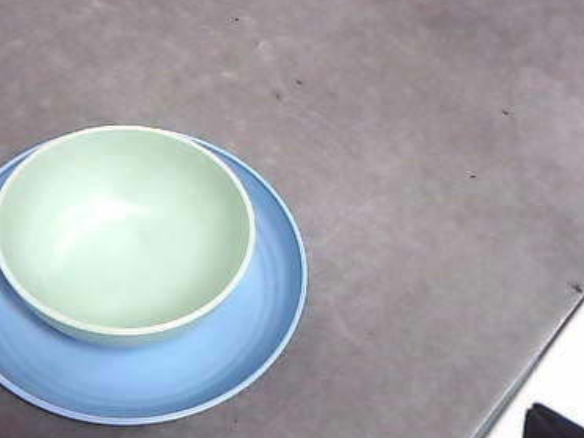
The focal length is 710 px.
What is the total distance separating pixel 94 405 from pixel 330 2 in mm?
407

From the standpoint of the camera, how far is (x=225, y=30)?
57.4 cm

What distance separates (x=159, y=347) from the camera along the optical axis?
390mm

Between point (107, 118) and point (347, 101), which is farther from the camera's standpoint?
point (347, 101)

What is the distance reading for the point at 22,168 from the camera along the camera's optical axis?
0.385m

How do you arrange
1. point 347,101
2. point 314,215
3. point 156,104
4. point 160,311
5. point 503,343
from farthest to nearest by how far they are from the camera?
1. point 347,101
2. point 156,104
3. point 314,215
4. point 503,343
5. point 160,311

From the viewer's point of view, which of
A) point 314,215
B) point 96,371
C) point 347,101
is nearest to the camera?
point 96,371

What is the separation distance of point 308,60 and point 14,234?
0.284 m

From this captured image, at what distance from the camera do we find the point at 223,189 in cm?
42.0

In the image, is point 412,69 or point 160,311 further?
point 412,69

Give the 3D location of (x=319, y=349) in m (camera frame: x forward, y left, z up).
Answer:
(0.421, -0.016, -0.078)

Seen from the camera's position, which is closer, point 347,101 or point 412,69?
point 347,101

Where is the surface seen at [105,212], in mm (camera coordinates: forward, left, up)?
(435, 114, 4)

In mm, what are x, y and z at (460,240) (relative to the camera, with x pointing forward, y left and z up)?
(489, -114, -15)

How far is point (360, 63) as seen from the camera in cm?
58.0

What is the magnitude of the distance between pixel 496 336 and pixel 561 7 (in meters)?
0.375

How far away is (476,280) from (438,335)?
0.175 ft

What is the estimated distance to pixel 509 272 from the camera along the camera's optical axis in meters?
0.480

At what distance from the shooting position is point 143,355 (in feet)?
1.264

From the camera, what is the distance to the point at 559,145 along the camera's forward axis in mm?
565

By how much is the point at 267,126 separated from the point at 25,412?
258 mm

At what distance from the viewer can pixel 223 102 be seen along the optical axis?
526 mm

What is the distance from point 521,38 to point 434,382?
1.166ft
